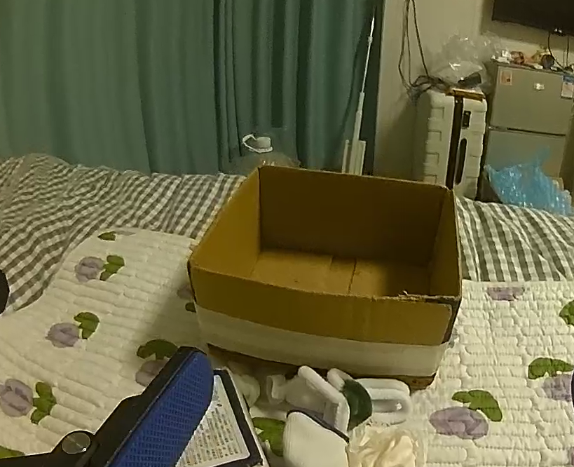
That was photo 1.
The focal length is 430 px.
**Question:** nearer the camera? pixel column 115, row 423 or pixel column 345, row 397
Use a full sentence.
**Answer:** Of pixel column 345, row 397 and pixel column 115, row 423, the one nearer the lens is pixel column 115, row 423.

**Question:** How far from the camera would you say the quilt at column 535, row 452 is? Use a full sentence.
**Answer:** The camera sees the quilt at column 535, row 452 at a depth of 10.6 inches.

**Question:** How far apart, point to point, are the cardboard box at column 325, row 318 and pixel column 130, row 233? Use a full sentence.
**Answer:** The cardboard box at column 325, row 318 and pixel column 130, row 233 sit about 14.3 inches from each other.

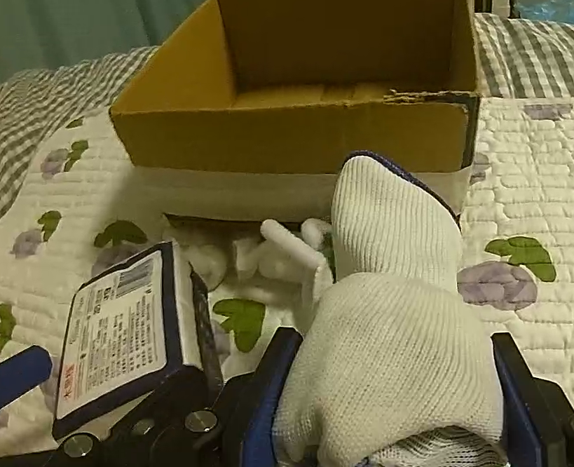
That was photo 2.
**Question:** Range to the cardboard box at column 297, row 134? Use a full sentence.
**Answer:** The camera is separated from the cardboard box at column 297, row 134 by 8.5 inches.

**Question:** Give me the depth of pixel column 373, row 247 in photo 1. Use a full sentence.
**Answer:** Pixel column 373, row 247 in photo 1 is at a depth of 19.4 inches.

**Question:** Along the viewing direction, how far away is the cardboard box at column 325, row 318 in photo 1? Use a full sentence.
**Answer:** The distance from the camera to the cardboard box at column 325, row 318 in photo 1 is 12.6 inches.

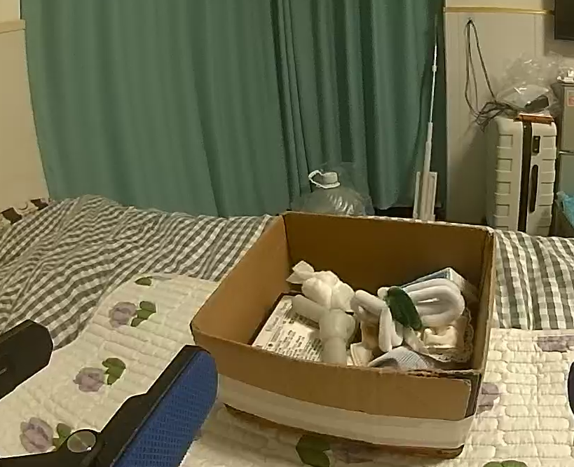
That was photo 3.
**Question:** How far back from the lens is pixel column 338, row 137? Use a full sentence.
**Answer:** The z-distance from the camera to pixel column 338, row 137 is 92.2 inches.

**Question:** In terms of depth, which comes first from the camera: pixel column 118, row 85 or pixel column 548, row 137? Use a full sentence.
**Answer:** In this photo, of pixel column 118, row 85 and pixel column 548, row 137, the one closer to the camera is pixel column 118, row 85.

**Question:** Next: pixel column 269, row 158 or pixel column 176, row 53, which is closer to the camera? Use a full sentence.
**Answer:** In the comparison between pixel column 269, row 158 and pixel column 176, row 53, the closer to the camera is pixel column 176, row 53.

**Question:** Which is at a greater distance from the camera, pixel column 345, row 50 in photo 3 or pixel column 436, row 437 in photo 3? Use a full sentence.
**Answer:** Comparing pixel column 345, row 50 in photo 3 with pixel column 436, row 437 in photo 3, the object at greater depth is pixel column 345, row 50 in photo 3.

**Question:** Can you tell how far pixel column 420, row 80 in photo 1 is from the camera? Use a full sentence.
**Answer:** Looking through the camera, pixel column 420, row 80 in photo 1 is about 79.2 inches away.

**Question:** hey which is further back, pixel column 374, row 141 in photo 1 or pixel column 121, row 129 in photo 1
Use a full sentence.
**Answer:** When pixel column 374, row 141 in photo 1 and pixel column 121, row 129 in photo 1 are compared by camera distance, the farther is pixel column 374, row 141 in photo 1.

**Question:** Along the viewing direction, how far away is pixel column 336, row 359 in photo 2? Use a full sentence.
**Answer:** The distance between the lens and pixel column 336, row 359 in photo 2 is 3.7 inches.

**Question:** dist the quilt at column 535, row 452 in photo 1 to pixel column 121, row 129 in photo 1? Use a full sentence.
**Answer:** The segment joining the quilt at column 535, row 452 in photo 1 and pixel column 121, row 129 in photo 1 has a length of 64.3 inches.

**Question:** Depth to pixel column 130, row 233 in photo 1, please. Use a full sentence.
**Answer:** Relative to the camera, pixel column 130, row 233 in photo 1 sits at a depth of 22.7 inches.

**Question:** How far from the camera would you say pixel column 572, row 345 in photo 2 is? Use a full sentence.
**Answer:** The camera sees pixel column 572, row 345 in photo 2 at a depth of 7.3 inches.

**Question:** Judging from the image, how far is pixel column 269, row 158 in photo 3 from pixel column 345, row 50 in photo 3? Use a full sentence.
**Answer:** From pixel column 269, row 158 in photo 3 to pixel column 345, row 50 in photo 3 it is 27.5 inches.

